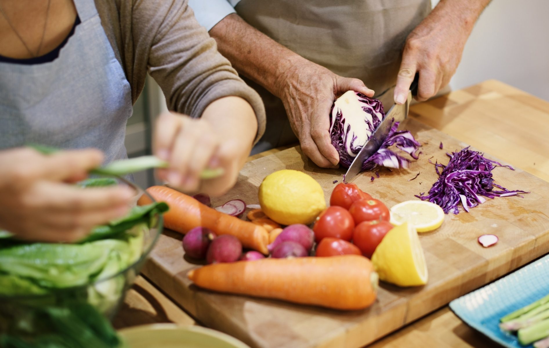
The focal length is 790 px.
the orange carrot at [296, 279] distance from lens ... 842 mm
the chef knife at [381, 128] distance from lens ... 1174 mm
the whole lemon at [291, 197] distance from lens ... 950 mm
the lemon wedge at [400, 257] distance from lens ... 856 mm
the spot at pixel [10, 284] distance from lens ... 748 mm
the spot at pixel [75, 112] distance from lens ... 958 mm
